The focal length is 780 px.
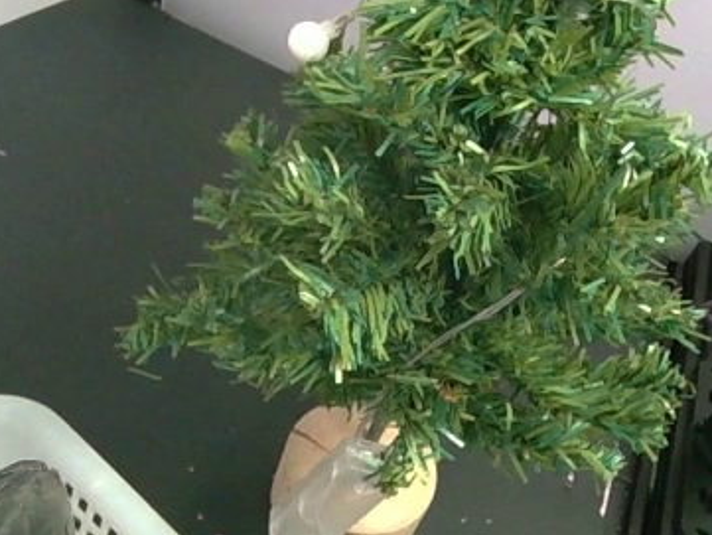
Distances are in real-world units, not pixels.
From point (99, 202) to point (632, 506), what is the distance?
483 mm

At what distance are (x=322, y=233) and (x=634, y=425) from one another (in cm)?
15.7

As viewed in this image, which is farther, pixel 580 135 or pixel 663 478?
pixel 663 478

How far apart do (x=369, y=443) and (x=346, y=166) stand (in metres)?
0.14

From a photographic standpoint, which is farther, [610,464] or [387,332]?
[610,464]

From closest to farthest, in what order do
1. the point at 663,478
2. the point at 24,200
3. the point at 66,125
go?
the point at 663,478, the point at 24,200, the point at 66,125

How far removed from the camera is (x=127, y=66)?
2.639ft

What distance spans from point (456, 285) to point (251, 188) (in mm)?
95

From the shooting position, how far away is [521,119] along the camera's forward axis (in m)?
0.29

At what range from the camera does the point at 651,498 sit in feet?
1.89

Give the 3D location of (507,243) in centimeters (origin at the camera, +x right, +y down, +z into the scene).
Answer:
(5.4, -0.8, 27.1)

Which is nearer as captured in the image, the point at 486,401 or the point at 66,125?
the point at 486,401

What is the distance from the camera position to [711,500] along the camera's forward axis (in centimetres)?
56.6

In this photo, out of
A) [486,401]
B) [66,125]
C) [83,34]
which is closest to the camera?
[486,401]

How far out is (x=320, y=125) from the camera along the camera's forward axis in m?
0.29

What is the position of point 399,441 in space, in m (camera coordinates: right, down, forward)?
(0.016, 0.063, 0.285)

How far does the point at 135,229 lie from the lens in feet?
2.11

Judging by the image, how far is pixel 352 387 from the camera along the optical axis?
33.3 centimetres

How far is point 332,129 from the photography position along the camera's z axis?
293 mm

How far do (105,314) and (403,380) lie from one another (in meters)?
0.35

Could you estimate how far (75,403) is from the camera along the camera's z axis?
20.40 inches

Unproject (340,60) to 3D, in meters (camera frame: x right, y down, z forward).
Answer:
(-0.005, -0.071, 0.267)

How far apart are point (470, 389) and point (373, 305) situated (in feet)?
0.18
